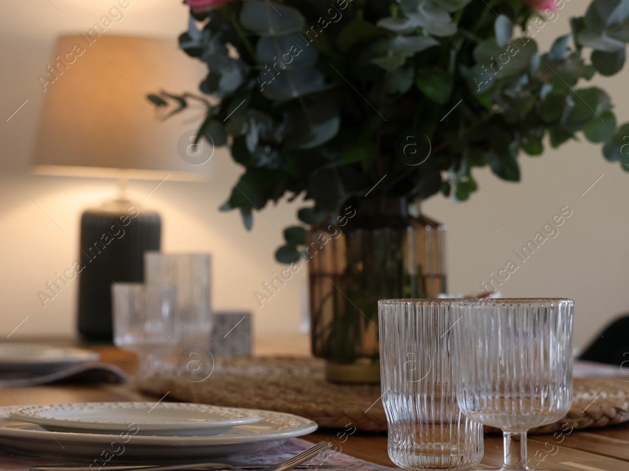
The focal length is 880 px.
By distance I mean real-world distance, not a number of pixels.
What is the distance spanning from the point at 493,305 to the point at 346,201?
0.46 m

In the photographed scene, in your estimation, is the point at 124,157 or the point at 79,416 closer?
the point at 79,416

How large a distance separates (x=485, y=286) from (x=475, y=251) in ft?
0.38

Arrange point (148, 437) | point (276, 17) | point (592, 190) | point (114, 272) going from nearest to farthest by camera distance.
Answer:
point (148, 437) < point (276, 17) < point (114, 272) < point (592, 190)

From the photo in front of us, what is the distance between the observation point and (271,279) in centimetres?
251

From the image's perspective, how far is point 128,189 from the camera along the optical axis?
2324mm

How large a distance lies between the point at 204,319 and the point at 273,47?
50 centimetres

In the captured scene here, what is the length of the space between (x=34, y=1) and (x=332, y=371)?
5.39 ft

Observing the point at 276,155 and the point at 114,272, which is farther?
the point at 114,272

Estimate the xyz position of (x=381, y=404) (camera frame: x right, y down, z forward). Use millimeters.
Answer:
(62, 156, 814)

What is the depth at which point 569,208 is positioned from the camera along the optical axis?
9.60ft

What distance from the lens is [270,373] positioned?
43.9 inches

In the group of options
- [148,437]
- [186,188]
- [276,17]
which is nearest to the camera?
[148,437]

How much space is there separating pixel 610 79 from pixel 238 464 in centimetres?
262

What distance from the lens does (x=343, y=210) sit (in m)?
1.01

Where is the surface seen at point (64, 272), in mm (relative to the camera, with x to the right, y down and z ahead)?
(-652, 95, 2288)

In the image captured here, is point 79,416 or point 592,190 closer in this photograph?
point 79,416

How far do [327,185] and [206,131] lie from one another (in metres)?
0.17

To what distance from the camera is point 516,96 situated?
927 mm

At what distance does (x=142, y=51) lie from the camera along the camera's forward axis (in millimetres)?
1993

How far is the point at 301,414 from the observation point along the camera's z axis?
0.79 meters

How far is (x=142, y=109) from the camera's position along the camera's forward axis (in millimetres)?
1948

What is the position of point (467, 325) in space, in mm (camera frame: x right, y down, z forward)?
(97, 57, 560)
